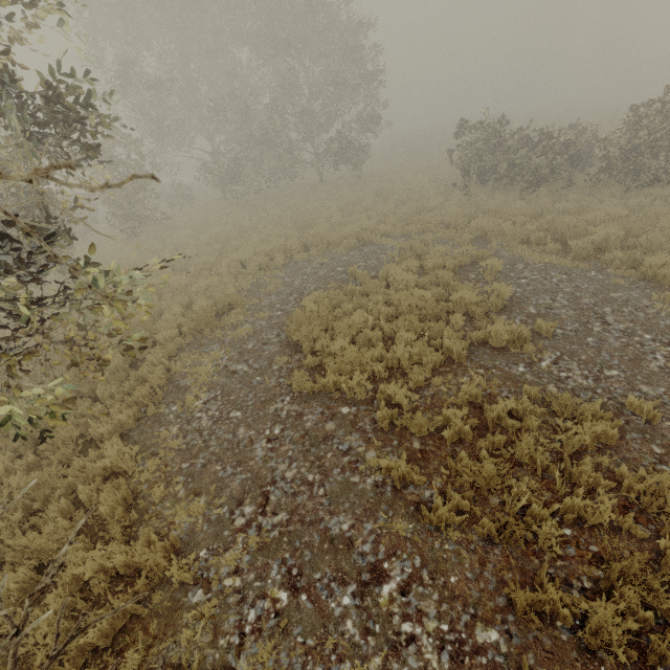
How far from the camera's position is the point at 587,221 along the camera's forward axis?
11.8 m

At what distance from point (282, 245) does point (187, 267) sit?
13.5ft

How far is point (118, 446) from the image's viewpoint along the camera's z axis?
5680 mm

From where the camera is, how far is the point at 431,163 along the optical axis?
26.8m

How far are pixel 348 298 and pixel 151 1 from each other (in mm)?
23149

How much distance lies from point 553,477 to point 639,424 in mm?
1818

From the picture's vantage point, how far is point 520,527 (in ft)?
12.4

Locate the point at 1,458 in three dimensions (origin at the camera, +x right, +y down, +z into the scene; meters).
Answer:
(-5.81, 2.14, 5.84)

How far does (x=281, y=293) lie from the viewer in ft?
36.6

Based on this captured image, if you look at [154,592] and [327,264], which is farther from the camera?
[327,264]

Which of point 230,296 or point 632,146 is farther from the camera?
point 632,146

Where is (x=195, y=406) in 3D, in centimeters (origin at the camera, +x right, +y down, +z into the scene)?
(-292, 150, 700)

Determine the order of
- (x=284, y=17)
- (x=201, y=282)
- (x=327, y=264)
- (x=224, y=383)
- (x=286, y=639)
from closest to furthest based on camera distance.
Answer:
(x=286, y=639)
(x=224, y=383)
(x=201, y=282)
(x=327, y=264)
(x=284, y=17)

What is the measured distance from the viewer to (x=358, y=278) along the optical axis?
36.0ft

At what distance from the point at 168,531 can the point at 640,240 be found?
44.2 feet

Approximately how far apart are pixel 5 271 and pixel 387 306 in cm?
760

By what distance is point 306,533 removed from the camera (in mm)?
4496

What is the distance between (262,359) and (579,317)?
7401 millimetres

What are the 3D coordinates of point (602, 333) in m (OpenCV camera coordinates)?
(5.63, -0.03, 7.05)

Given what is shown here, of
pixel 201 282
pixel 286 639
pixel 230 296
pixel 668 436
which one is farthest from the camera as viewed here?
pixel 201 282

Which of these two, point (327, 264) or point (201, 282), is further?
point (327, 264)

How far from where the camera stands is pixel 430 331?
297 inches
